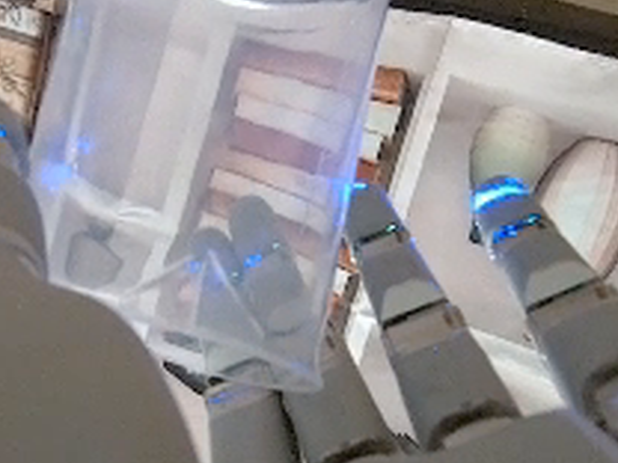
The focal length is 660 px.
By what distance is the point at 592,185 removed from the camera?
0.465m

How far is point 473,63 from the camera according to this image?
46.8cm

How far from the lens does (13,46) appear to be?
0.584 metres

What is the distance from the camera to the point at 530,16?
517mm

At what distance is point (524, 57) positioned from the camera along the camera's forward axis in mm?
467

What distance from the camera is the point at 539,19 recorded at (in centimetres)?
51.8

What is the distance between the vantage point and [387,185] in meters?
0.481

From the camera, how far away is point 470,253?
1.564 ft
